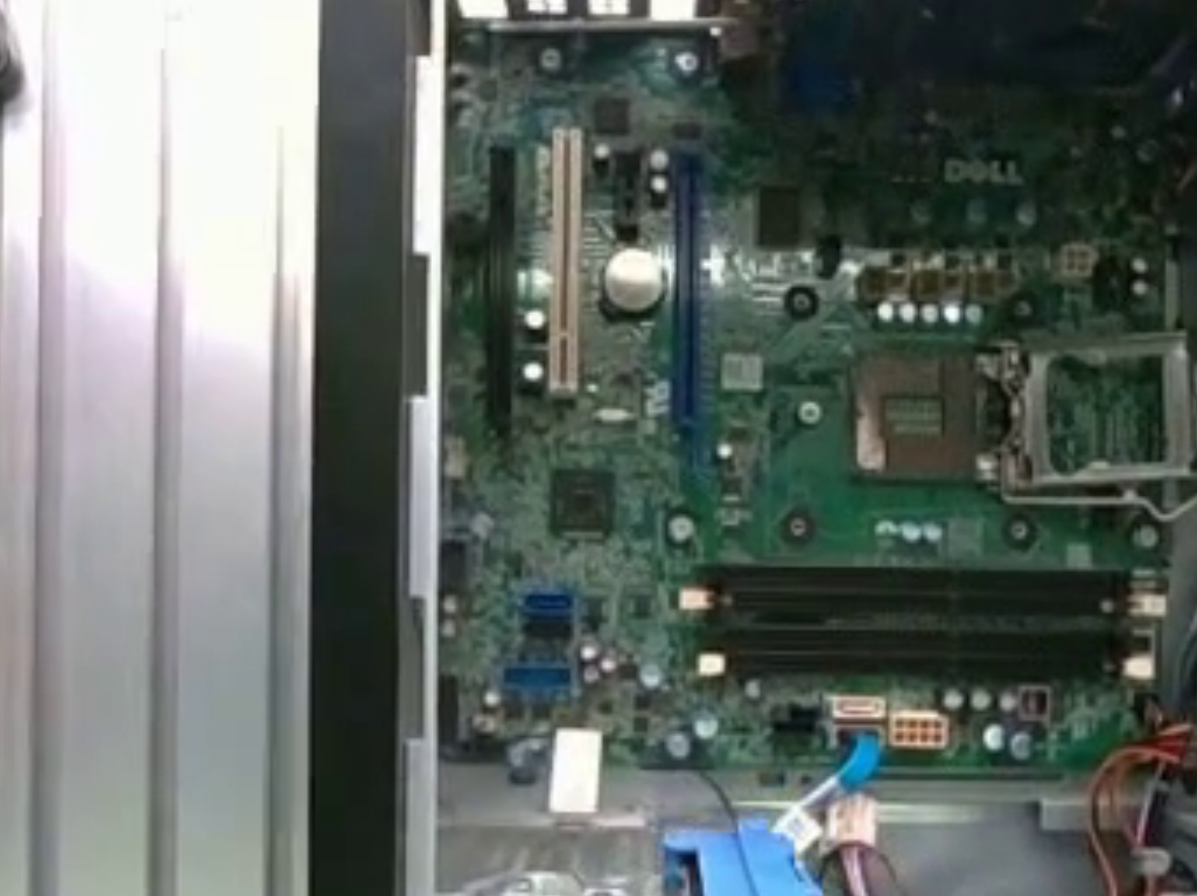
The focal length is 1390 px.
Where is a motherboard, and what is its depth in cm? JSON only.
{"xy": [817, 397], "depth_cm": 46.3}
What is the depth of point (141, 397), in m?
0.467
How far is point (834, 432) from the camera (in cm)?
46.3
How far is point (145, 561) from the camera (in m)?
0.468
